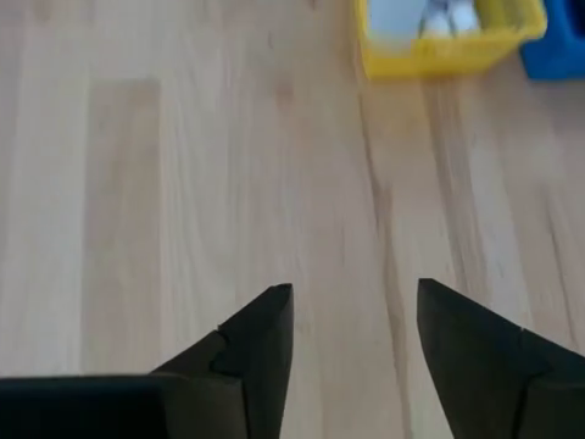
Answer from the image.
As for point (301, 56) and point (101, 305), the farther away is point (301, 56).
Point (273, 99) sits 278 mm from the camera.
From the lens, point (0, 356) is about 236 mm away.
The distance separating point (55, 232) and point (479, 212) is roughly 274 mm.
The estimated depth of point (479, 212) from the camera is 258 mm.
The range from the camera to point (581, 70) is 265 mm.
